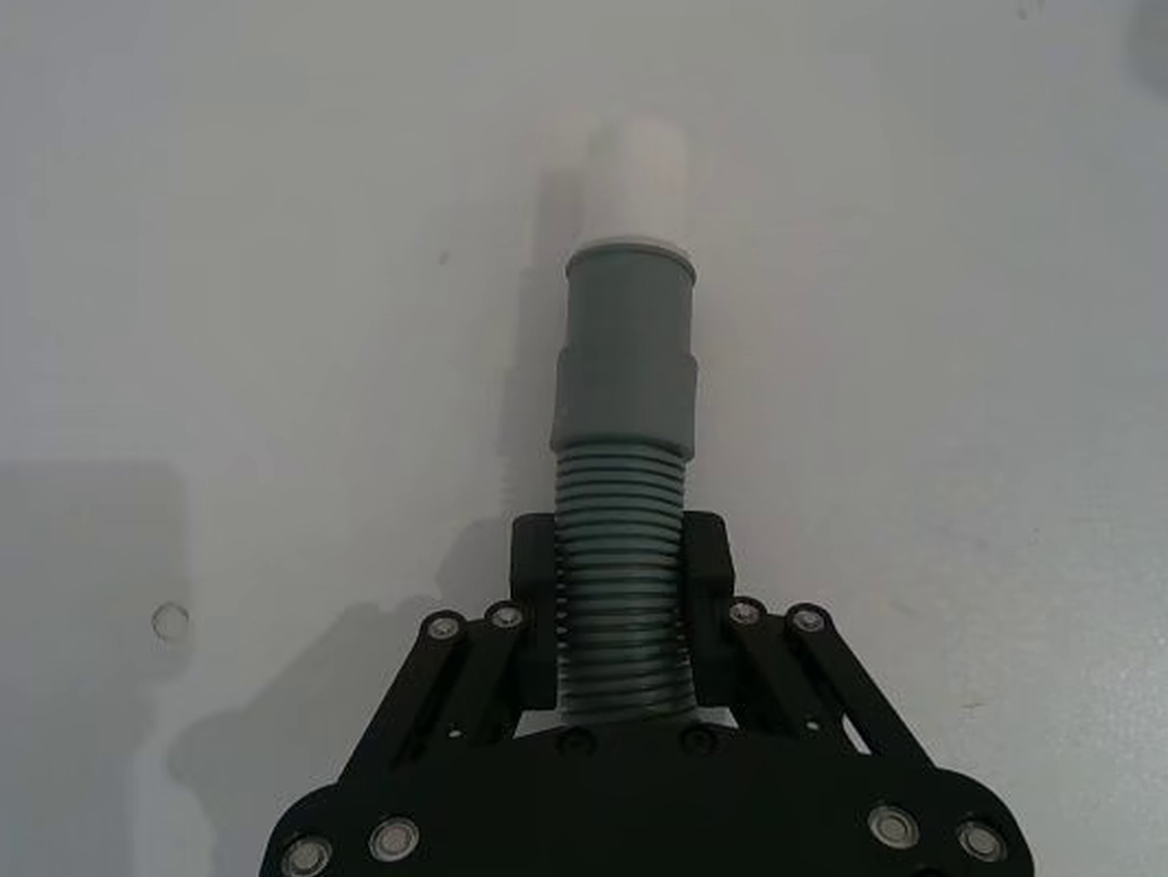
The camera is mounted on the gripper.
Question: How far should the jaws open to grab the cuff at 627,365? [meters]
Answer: I'd put it at 0.023 meters.

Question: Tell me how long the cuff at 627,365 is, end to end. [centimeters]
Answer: close to 3.4 centimeters

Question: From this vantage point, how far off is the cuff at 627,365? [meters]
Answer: Roughly 0.155 meters.

